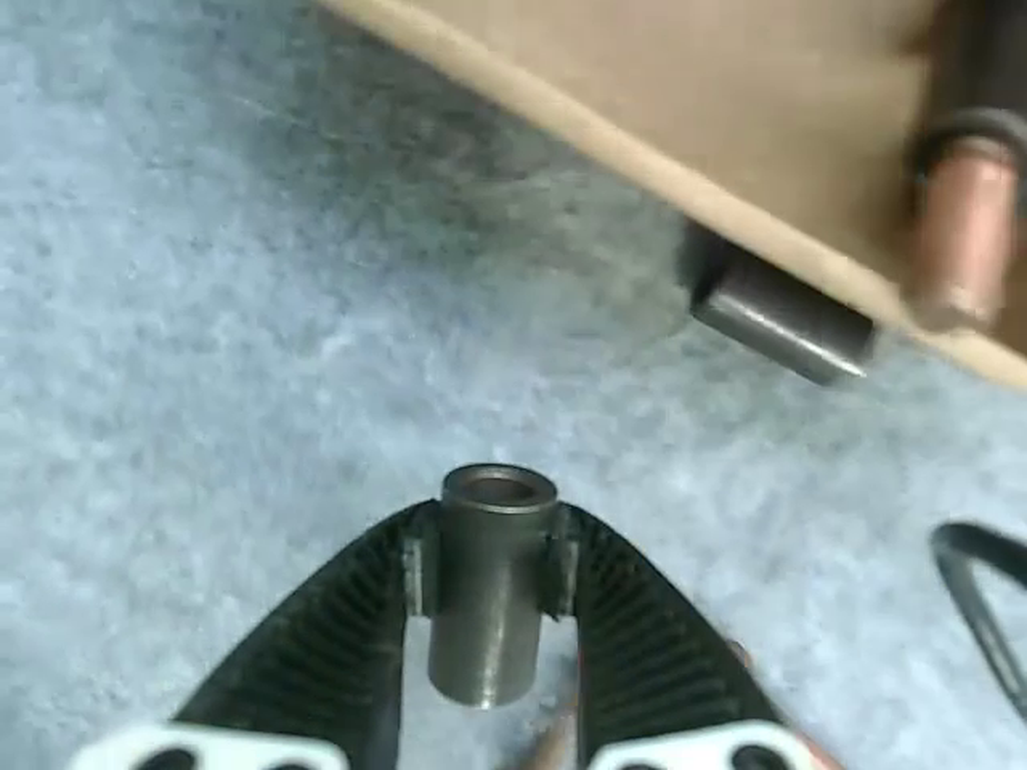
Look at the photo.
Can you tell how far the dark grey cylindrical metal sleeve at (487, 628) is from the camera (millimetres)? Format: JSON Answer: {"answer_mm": 112}
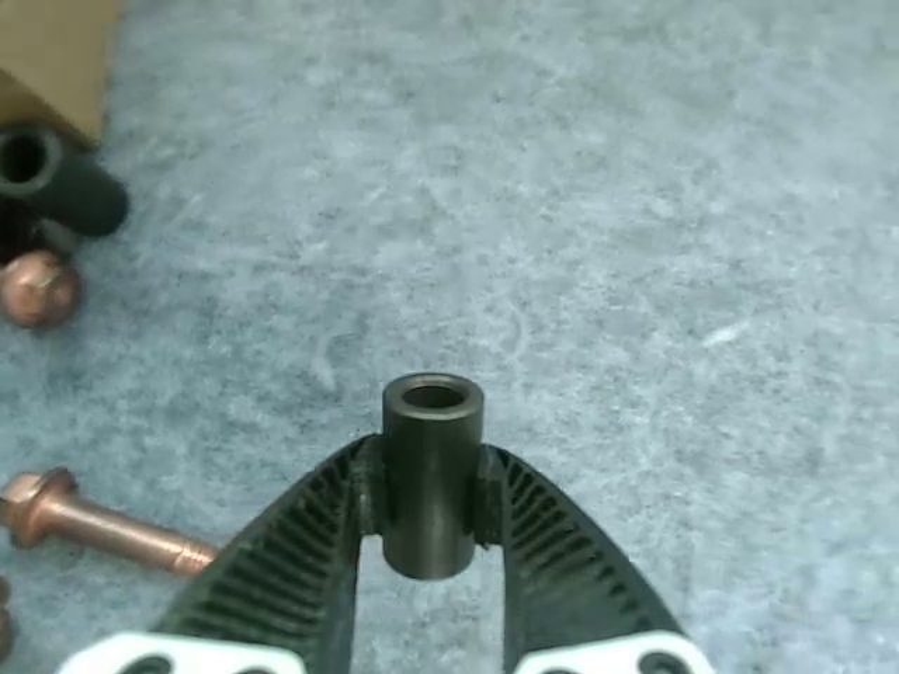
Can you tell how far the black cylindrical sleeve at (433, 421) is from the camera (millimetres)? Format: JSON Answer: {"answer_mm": 108}
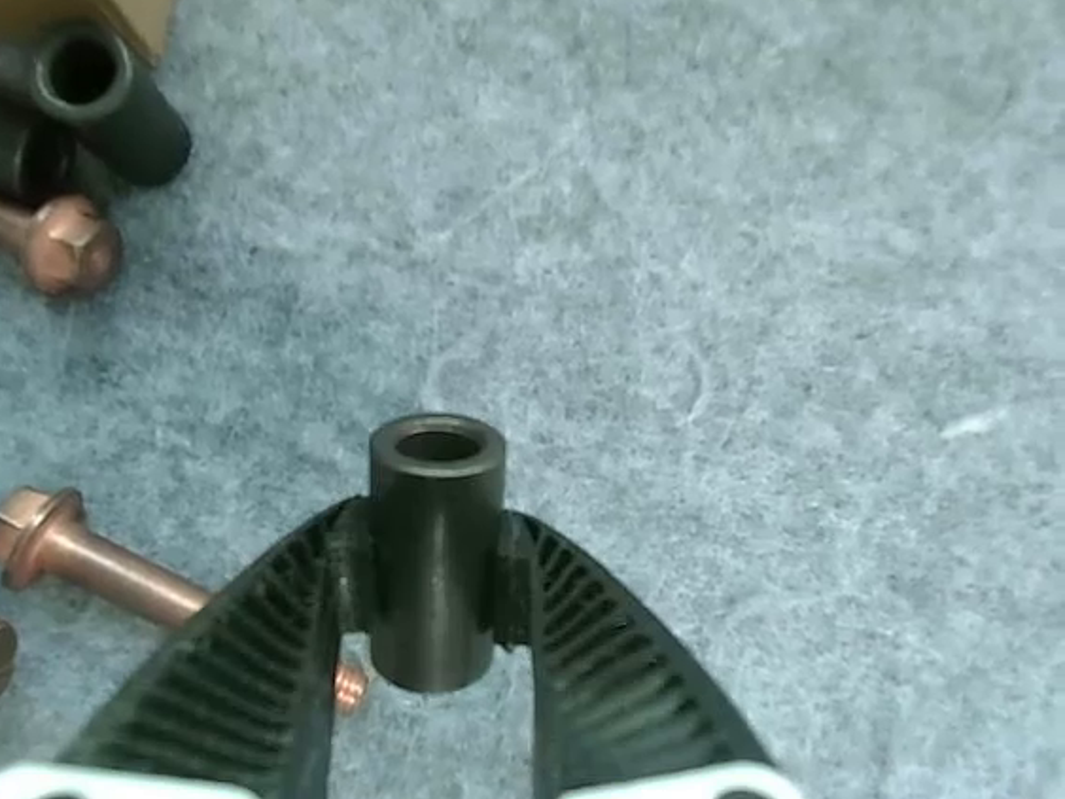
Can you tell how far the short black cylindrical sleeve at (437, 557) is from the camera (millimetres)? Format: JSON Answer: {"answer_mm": 111}
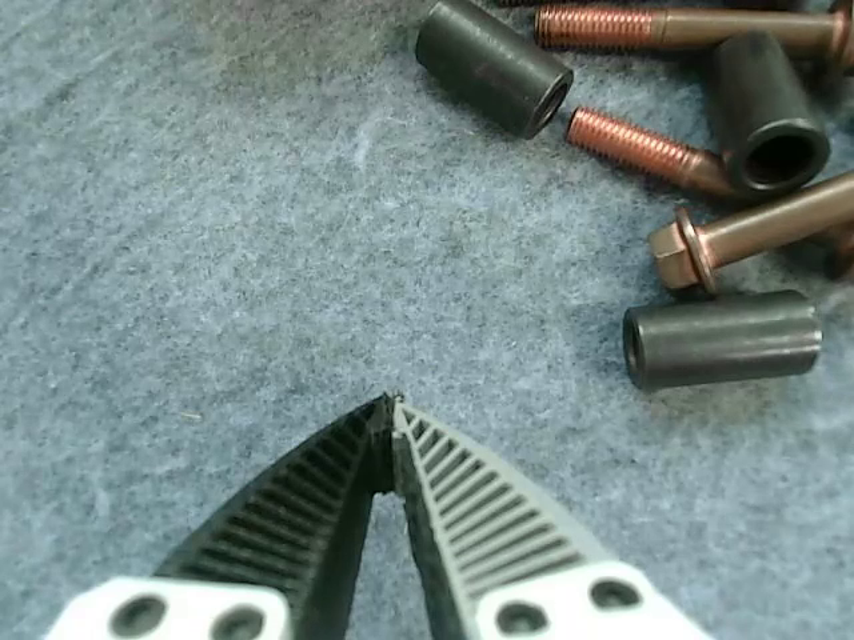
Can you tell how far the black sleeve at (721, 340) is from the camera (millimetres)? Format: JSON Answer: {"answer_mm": 119}
